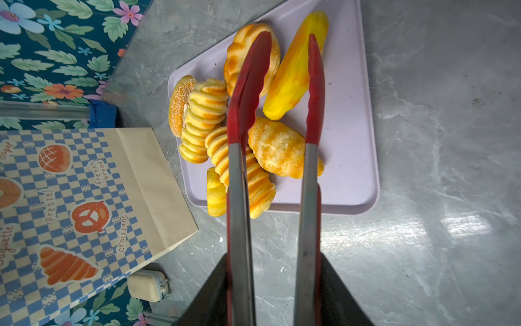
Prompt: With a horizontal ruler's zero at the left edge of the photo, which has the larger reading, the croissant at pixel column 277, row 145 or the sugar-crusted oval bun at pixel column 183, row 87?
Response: The croissant

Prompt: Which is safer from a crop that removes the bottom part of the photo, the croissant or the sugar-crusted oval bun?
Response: The sugar-crusted oval bun

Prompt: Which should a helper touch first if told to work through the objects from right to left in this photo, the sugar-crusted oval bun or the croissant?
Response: The croissant

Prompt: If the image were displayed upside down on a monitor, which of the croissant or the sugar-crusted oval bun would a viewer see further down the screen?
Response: The sugar-crusted oval bun

